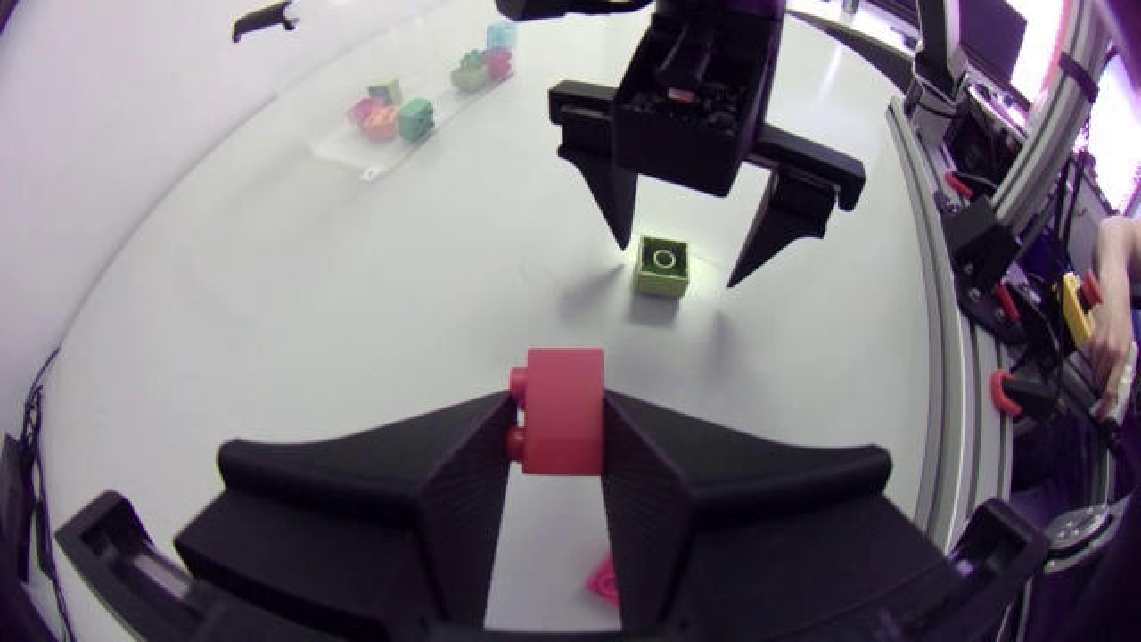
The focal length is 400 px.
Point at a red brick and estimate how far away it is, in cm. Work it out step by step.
Location: (566, 403)
Endpoints: (555, 348), (555, 475)
Apparent size = 475 - 348 = 127 px
Real size ≈ 3.2 cm
Depth = focal length · real size / apparent size = 400 · 3.2 / 127 = 10.1 cm
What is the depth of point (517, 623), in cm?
14.5
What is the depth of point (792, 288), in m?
0.250
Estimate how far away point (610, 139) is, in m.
0.191
